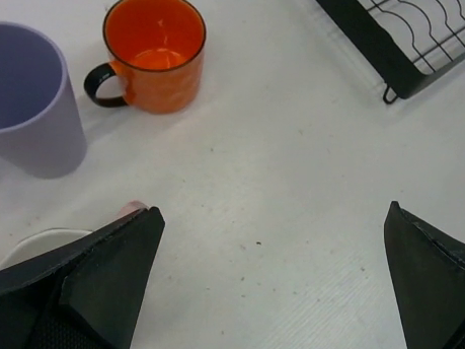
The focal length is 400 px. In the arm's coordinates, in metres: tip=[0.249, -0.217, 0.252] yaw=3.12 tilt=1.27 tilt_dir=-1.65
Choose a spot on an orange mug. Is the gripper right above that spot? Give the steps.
Orange mug: pixel (153, 29)
Where the gripper would land: (221, 301)
Error right in the picture ≈ -0.090 m
Error up in the picture ≈ 0.250 m
Picture right, in the arm's axes = (cos(yaw), sin(yaw)) = (cos(3.12), sin(3.12)) = (-1.000, 0.022)
Picture up, in the arm's axes = (-sin(yaw), cos(yaw)) = (-0.022, -1.000)
Move = error right × picture right + error up × picture up = -0.090 × (-1.000, 0.022) + 0.250 × (-0.022, -1.000) = (0.084, -0.252) m
Target = tip + move = (0.249, -0.217) + (0.084, -0.252) = (0.333, -0.469) m
Distance to move = √(0.084² + (-0.252)²) = 0.266 m
Lined up (within 0.02 m)? 0.266 ≥ 0.02, so no
